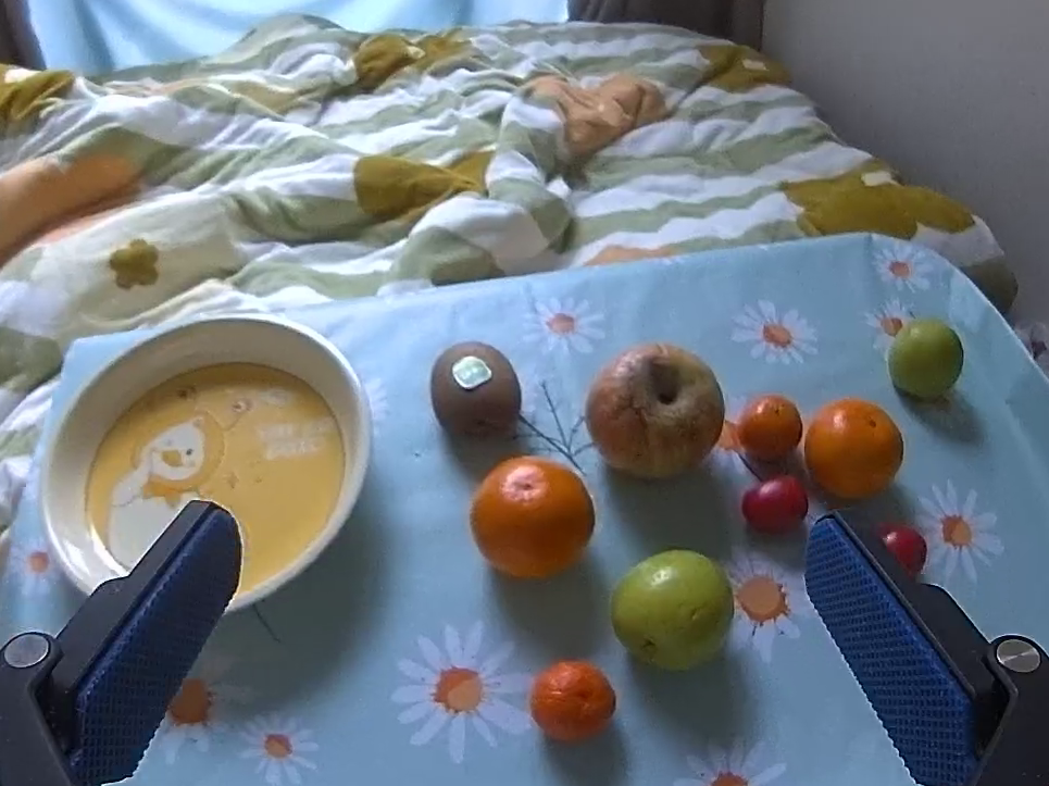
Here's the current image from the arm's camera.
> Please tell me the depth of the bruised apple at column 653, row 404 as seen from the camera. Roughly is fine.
It's roughly 32 centimetres from the lens.
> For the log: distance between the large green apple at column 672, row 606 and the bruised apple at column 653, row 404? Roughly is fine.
They're about 10 centimetres apart.
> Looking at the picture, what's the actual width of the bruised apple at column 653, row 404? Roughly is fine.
The bruised apple at column 653, row 404: about 7 centimetres.
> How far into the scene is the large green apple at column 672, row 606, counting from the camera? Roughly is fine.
26 centimetres.
